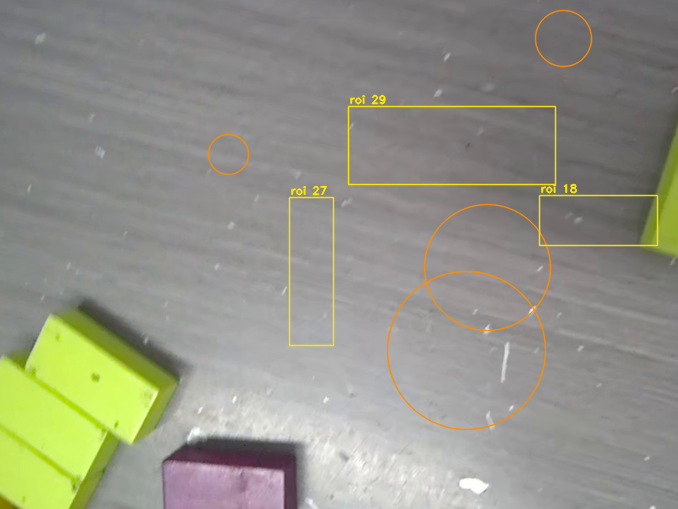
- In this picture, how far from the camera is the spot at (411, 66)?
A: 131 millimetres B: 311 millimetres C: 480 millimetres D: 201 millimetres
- D: 201 millimetres
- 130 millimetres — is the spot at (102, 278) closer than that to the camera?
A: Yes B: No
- B: No
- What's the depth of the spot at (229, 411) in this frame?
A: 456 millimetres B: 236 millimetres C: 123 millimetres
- B: 236 millimetres
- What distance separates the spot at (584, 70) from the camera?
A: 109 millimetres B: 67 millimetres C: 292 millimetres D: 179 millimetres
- D: 179 millimetres
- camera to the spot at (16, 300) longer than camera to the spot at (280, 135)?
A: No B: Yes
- B: Yes
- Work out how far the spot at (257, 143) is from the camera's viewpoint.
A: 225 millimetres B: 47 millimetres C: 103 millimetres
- A: 225 millimetres
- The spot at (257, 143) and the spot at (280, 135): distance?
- 11 millimetres.
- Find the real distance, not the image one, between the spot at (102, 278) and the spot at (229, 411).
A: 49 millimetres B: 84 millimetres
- B: 84 millimetres
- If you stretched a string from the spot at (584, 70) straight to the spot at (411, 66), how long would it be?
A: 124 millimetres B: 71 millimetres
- B: 71 millimetres
